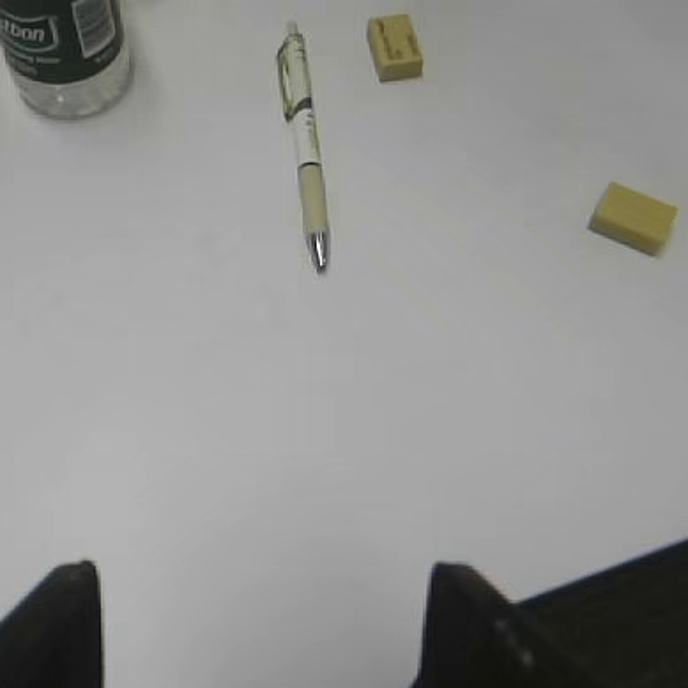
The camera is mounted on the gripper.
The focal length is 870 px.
> Which direction, left or right, do you sweep the bottle at (66, 45) to get it farther from the gripper, as the camera sees it?
Left.
> To slide the bottle at (66, 45) to the nearest side edge of the photo, which way should it move, left or right?
Left.
